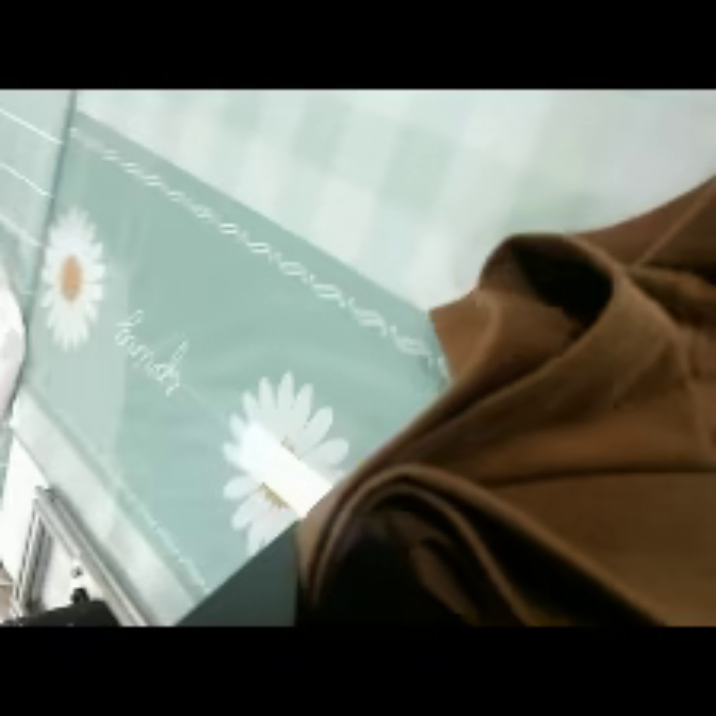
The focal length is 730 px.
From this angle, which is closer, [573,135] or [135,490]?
[573,135]

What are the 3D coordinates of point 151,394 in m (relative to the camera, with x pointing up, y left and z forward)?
(0.003, 0.123, 0.568)

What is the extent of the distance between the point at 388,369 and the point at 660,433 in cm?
14.9

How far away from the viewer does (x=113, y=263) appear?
60.5 centimetres

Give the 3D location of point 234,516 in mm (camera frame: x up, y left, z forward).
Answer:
(-80, 51, 497)

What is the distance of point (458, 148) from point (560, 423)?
0.489 feet

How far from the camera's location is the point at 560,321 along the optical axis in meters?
0.305

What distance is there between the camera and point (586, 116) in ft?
1.013

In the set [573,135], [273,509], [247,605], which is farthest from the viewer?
[273,509]

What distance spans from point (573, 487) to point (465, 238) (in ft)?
0.443

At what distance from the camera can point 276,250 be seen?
45.5cm

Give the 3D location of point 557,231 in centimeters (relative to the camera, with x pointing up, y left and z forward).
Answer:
(7.3, -10.8, 32.0)

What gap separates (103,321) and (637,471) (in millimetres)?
465

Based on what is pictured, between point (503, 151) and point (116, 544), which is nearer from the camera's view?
point (503, 151)

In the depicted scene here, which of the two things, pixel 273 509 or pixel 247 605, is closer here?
pixel 247 605

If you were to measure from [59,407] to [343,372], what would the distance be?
376 millimetres

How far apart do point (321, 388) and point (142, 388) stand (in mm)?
203

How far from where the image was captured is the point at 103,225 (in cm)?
61.4

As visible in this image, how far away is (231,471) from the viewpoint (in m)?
0.499

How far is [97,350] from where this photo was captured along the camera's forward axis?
632 millimetres

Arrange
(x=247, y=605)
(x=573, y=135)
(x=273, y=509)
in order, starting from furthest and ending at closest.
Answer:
(x=273, y=509)
(x=573, y=135)
(x=247, y=605)

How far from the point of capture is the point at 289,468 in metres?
0.455

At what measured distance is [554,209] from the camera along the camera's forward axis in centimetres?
32.0
